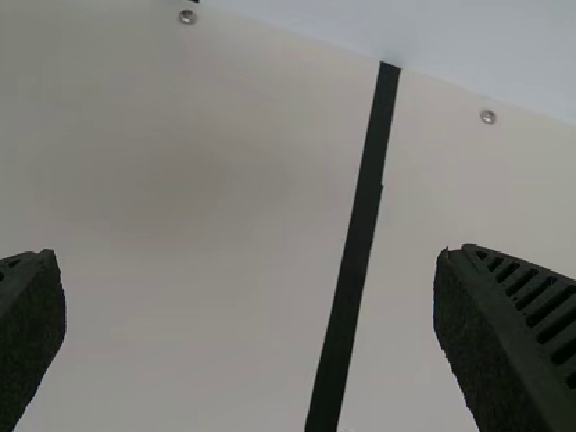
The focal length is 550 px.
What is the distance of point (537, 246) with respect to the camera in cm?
40.9

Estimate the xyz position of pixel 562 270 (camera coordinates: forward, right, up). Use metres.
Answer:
(0.405, 0.205, -0.040)

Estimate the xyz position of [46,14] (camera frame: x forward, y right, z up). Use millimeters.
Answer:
(411, -182, 152)

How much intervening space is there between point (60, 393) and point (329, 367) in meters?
0.159

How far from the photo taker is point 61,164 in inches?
14.30

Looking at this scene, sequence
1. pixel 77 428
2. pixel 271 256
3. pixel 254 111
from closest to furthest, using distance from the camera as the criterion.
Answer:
pixel 77 428 < pixel 271 256 < pixel 254 111

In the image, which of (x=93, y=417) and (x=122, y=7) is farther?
(x=122, y=7)

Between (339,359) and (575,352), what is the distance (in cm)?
27.2

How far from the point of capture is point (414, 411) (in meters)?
0.339

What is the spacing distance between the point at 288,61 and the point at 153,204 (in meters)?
0.163

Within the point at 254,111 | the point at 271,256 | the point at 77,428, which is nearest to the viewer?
the point at 77,428

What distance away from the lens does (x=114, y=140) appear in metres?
0.378

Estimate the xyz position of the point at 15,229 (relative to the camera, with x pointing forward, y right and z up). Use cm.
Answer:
(33.9, -17.0, -0.9)

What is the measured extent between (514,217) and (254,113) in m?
0.213

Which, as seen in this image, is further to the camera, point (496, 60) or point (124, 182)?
point (496, 60)

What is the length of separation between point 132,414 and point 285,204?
16.7cm

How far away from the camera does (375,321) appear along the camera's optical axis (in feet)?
1.180

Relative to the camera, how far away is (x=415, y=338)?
14.18 inches

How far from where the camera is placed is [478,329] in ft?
0.301

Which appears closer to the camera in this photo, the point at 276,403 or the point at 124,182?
the point at 276,403

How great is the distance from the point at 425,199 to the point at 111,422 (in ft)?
0.856

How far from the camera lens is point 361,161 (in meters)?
0.410

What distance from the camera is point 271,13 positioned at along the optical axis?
438mm
